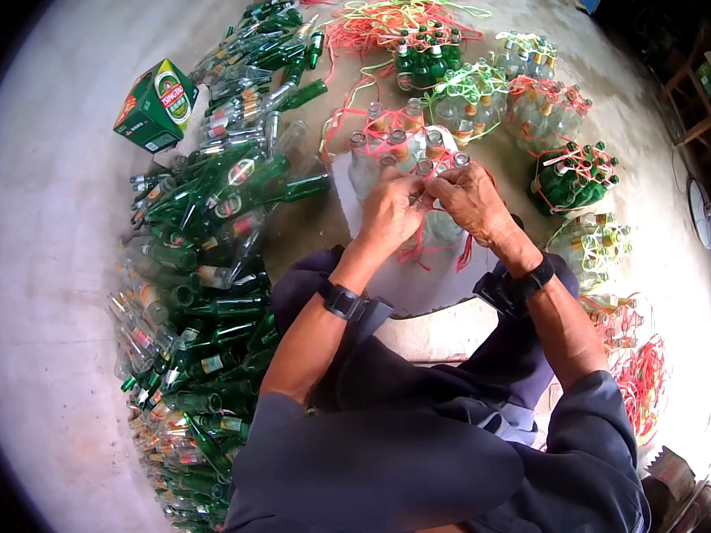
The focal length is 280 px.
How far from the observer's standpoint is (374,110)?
40.6cm

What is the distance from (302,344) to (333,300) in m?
0.067

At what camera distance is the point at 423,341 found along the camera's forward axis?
2.644 feet

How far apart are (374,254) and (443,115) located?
2.038 feet

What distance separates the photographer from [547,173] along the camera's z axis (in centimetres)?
62.4

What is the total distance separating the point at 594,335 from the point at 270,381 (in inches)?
16.08

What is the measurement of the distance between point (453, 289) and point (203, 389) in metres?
0.791

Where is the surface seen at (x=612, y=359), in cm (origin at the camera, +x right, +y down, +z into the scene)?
(95.9, 36.0, 64.3)

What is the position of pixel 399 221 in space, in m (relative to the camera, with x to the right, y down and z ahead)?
(0.054, -0.056, 0.332)

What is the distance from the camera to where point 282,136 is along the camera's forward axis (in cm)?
93.6

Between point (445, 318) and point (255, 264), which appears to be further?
point (255, 264)

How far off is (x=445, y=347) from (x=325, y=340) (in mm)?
574

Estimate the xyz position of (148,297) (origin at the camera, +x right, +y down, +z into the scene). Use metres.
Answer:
(-0.599, 0.087, 0.621)

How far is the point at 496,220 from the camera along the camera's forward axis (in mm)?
256

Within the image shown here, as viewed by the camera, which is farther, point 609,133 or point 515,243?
point 609,133

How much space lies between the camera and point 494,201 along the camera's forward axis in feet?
0.849

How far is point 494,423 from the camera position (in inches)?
13.04

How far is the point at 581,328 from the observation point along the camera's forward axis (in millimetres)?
225

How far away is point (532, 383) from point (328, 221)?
2.572 feet

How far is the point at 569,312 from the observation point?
0.233m
